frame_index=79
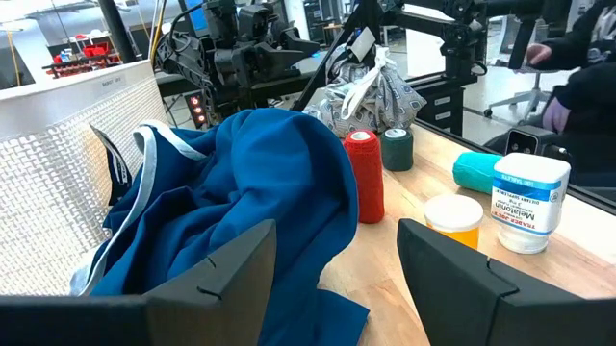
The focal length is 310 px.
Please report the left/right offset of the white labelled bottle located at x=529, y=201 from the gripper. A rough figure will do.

17 cm right

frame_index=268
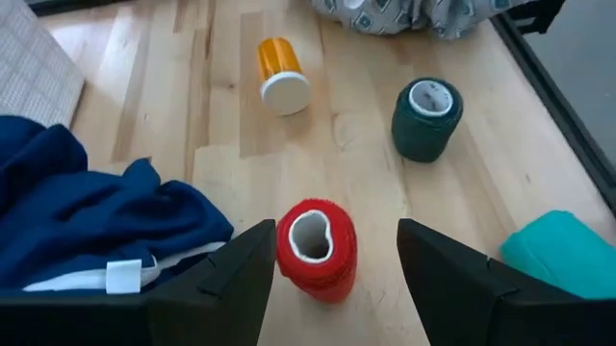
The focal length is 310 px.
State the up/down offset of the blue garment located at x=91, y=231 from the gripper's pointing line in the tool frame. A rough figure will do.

3 cm down

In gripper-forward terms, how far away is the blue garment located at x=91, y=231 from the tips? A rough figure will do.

5 cm

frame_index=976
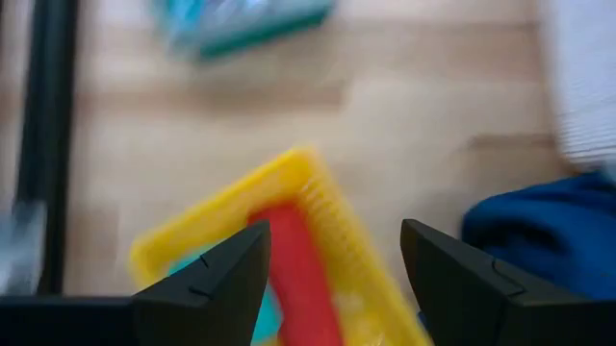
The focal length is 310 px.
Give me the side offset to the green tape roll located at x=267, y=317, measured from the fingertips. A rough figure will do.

3 cm left

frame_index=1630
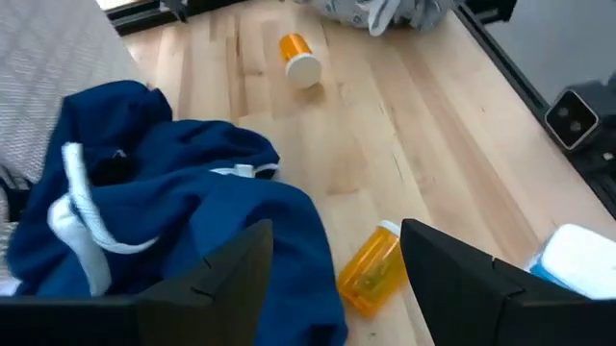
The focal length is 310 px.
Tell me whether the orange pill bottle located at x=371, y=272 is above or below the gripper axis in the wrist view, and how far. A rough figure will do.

10 cm down

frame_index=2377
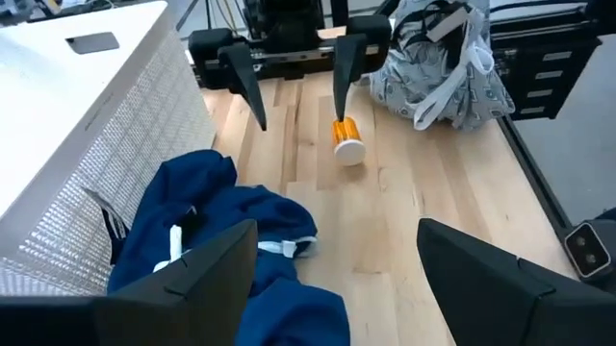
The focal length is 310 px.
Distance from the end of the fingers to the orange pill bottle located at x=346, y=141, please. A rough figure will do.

34 cm

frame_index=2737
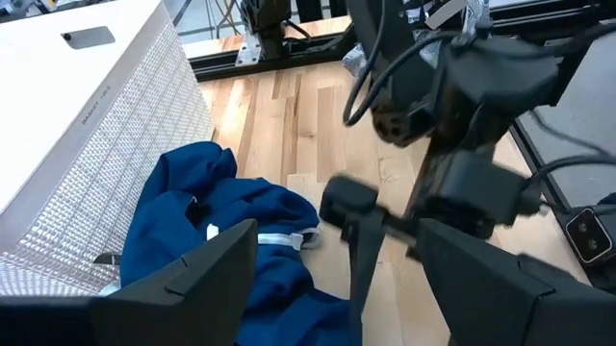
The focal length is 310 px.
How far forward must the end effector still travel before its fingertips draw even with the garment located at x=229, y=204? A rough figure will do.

21 cm

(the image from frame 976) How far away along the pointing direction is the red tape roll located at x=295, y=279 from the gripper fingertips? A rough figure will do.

5 cm

